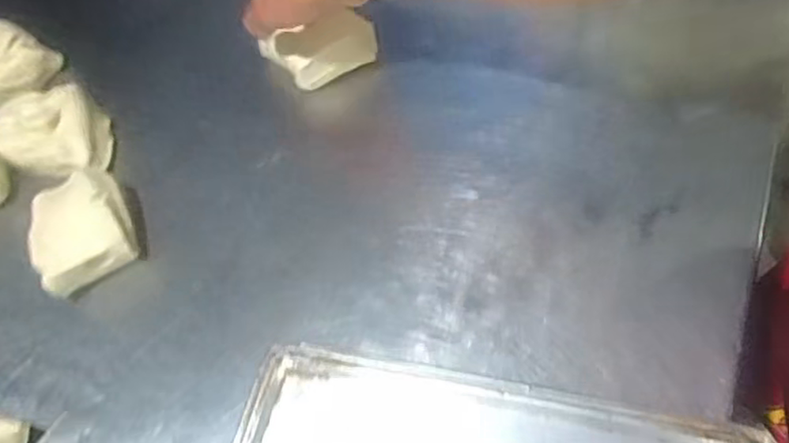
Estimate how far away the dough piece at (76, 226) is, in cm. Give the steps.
Edge pixels: (29, 258), (127, 203)
Real size ≈ 9.0 cm
Apparent size = √((127 − 29)² + (258 − 203)²) = 112 px
Focal length ≈ 630 px
Depth = focal length × real size / apparent size = 630 × 9.0 / 112 = 50.6 cm
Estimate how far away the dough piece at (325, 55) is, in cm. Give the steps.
Edge pixels: (263, 57), (372, 22)
Real size ≈ 10.2 cm
Apparent size = √((372 − 263)² + (57 − 22)²) = 114 px
Depth = focal length × real size / apparent size = 630 × 10.2 / 114 = 56.4 cm
